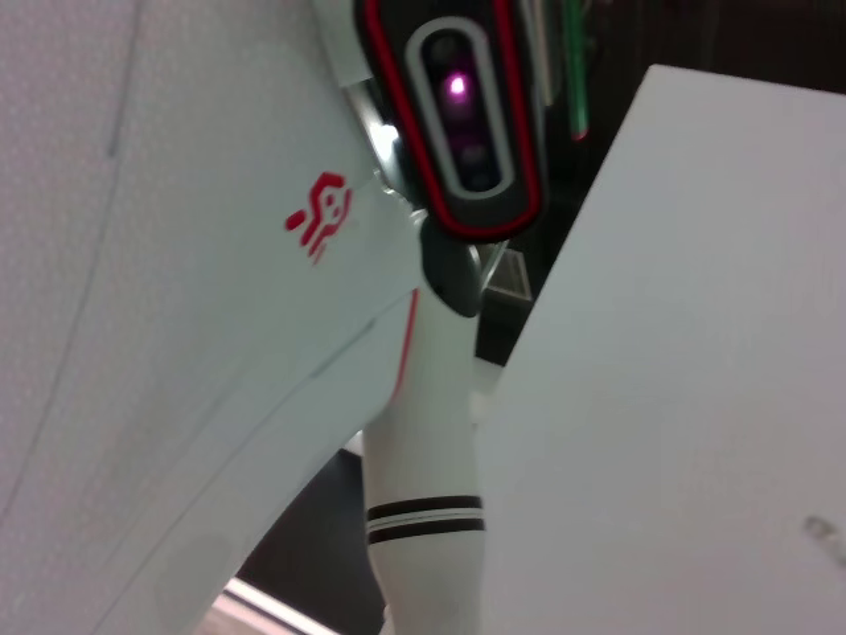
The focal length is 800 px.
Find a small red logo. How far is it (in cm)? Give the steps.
Pixel: (331, 199)
Edges: (300, 243), (345, 184)
Size in the image = √((345 − 300)² + (243 − 184)²) = 74 px
True size ≈ 2.6 cm
Distance from the camera = focal length × true size ÷ size in the image = 800 × 2.6 ÷ 74 = 28.1 cm
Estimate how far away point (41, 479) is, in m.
0.213
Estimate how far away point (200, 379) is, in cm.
25.4
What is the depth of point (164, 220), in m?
0.216
